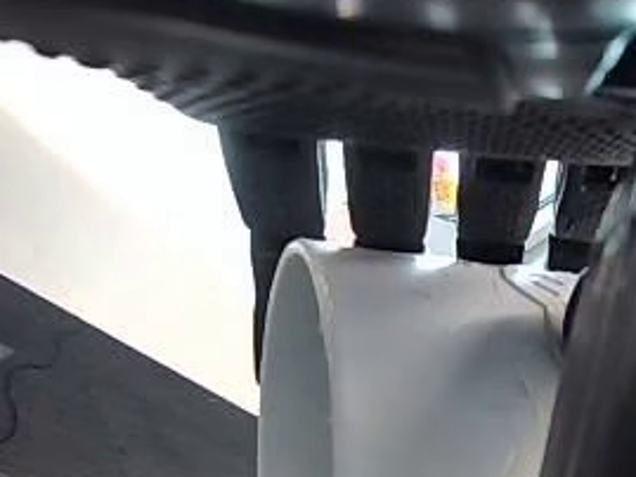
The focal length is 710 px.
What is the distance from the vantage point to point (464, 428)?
0.10 m

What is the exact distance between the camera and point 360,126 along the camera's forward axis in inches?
3.50

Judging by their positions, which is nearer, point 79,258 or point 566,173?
point 566,173

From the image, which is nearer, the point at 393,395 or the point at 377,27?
the point at 377,27

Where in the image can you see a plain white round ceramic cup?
(405,449)

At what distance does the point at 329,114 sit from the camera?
0.08m

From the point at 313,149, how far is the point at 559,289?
0.153 feet

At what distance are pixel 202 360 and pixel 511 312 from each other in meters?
0.23

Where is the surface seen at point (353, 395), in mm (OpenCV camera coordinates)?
(4, 21, 96)

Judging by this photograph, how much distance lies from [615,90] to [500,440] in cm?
5.5

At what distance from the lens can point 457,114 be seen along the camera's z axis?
0.08 m

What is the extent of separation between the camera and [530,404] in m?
0.10

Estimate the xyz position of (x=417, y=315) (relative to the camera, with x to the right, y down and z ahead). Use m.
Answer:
(0.014, 0.011, 0.105)

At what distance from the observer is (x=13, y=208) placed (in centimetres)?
24.0

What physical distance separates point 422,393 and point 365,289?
0.064 ft

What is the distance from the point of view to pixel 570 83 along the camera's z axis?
60 mm

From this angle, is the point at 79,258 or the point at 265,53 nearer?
the point at 265,53

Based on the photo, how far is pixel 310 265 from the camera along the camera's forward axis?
11.8cm
